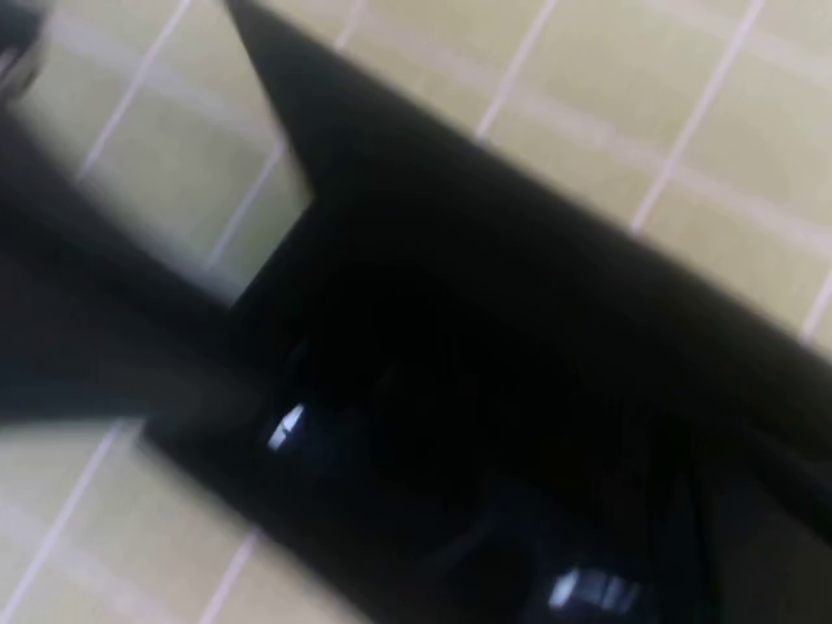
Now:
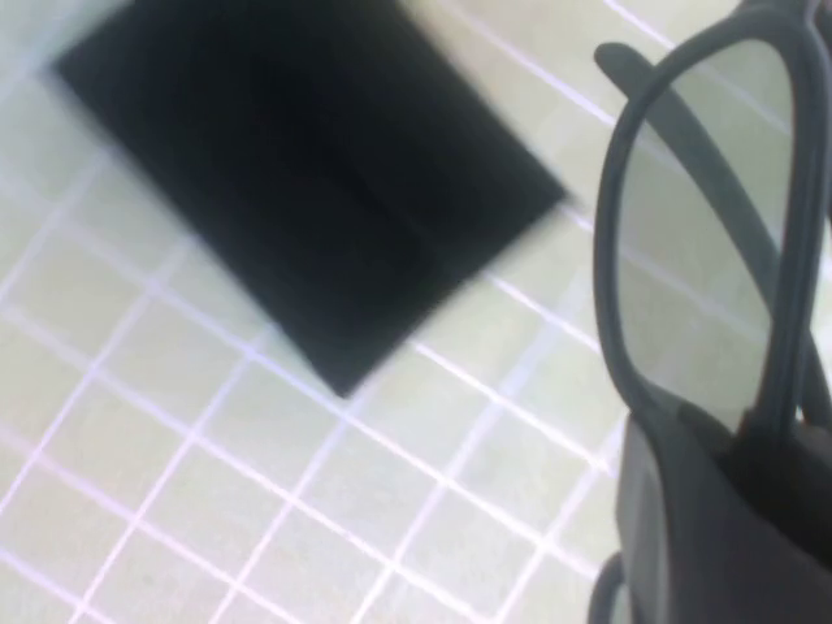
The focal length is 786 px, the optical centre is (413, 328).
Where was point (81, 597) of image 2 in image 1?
out of view
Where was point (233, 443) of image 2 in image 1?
out of view
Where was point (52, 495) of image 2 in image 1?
out of view
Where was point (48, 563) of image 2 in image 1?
out of view
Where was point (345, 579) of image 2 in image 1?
out of view
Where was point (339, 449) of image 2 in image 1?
out of view
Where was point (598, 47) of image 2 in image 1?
out of view
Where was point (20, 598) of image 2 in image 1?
out of view
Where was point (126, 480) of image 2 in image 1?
out of view
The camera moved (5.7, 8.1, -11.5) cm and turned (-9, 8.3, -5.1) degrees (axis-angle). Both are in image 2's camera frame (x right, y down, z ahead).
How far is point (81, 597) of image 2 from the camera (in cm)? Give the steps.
In image 1: out of view, so can't triangulate
Depth ≈ 32.0 cm
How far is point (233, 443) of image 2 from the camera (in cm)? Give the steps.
In image 1: out of view, so can't triangulate
Depth ≈ 32.3 cm
